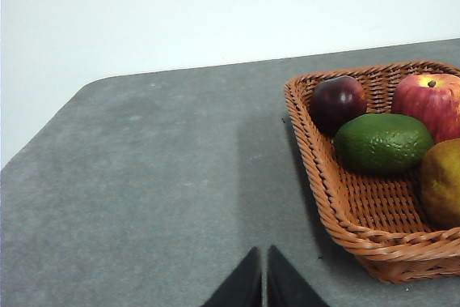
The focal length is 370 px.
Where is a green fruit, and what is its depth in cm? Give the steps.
Position in the image: (377, 143)
Endpoints: (383, 113), (383, 174)
Size in the image = 174 - 113 = 61 px
Physical size ≈ 5.4 cm
Depth = focal length · physical size / size in the image = 370 · 5.4 / 61 = 32.8 cm
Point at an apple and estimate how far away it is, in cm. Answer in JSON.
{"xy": [435, 99], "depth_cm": 32.9}
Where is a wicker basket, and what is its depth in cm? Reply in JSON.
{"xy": [373, 215], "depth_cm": 29.4}
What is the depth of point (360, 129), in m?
0.32
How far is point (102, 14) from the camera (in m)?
0.64
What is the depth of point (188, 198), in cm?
35.5
